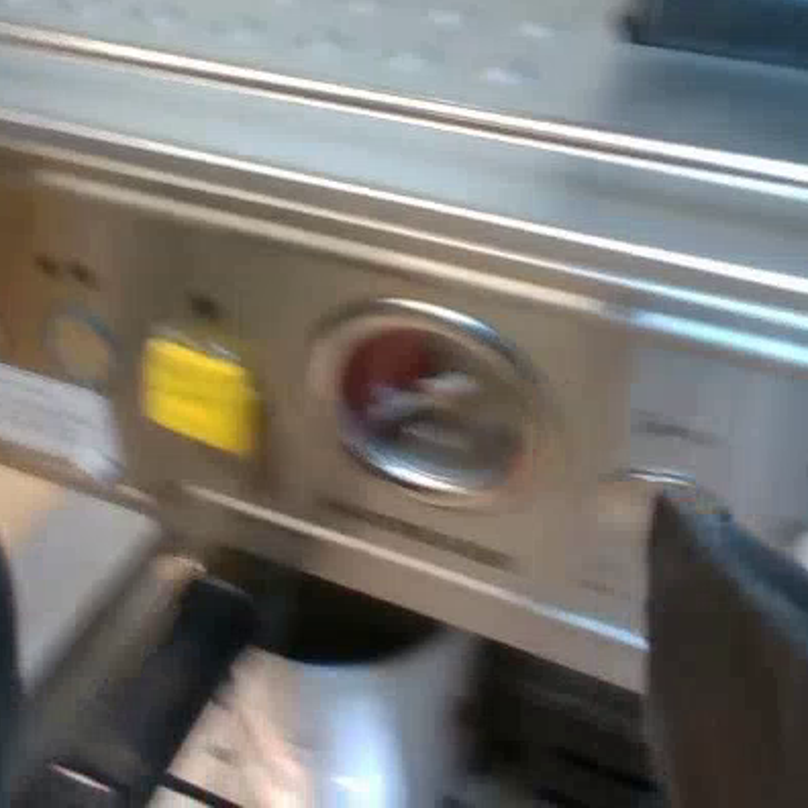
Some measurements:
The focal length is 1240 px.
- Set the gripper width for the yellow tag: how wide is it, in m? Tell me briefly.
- Maybe 0.023 metres.
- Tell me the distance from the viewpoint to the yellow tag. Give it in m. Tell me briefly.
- 0.238 metres, roughly.
